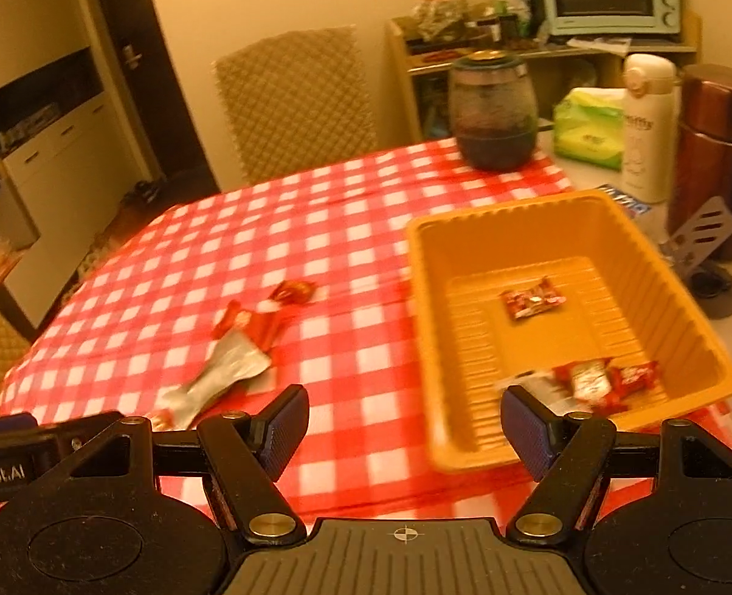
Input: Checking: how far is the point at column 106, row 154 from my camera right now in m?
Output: 2.62 m.
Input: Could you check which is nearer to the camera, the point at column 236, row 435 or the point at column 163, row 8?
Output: The point at column 236, row 435.
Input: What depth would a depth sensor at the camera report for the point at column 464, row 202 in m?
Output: 0.57 m.
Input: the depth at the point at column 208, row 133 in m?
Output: 1.49 m.
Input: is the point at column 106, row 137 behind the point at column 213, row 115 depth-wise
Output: Yes.
